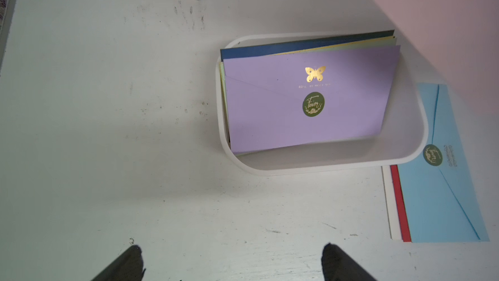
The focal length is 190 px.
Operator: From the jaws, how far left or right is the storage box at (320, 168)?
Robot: Right by 4.0in
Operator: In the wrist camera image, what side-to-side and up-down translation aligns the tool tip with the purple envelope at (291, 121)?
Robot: Right by 2.7in and up by 0.3in
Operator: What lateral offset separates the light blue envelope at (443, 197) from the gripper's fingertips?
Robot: Right by 11.5in
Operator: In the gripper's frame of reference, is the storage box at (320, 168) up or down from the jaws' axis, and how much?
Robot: Down by 1.5in
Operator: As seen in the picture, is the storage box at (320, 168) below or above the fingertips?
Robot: Above
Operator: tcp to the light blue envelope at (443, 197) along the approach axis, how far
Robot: 5.8in
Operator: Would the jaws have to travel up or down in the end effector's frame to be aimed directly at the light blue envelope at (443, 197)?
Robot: Down
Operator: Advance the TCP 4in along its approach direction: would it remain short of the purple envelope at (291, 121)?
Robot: Yes
